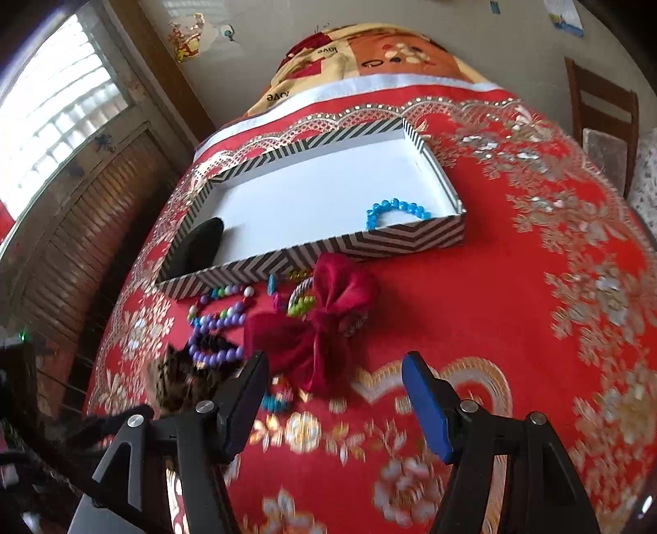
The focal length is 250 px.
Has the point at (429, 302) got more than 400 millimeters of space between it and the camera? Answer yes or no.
No.
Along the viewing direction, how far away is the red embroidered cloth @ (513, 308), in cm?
15
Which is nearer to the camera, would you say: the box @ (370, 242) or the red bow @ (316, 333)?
red bow
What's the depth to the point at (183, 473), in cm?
4
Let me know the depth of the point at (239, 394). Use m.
0.08
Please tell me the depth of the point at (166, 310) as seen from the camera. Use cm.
28
